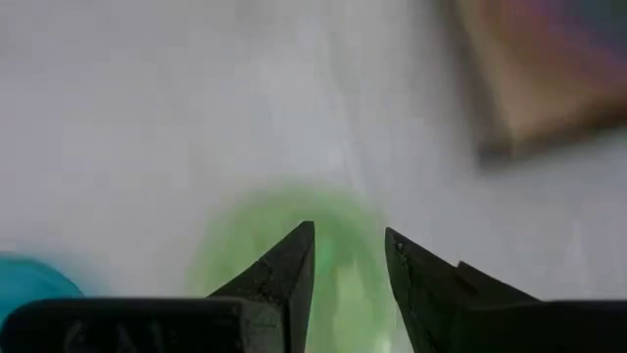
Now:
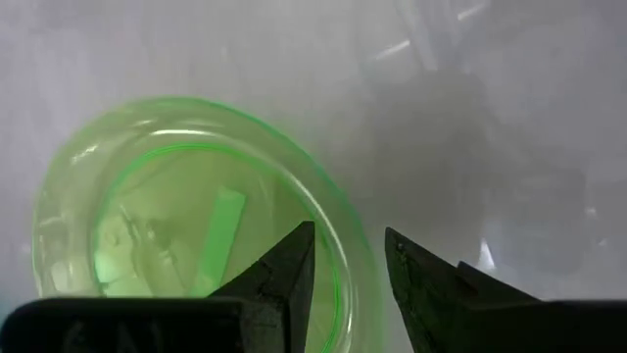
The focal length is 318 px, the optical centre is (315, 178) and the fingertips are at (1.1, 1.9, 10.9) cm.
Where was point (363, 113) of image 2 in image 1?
[408, 213]
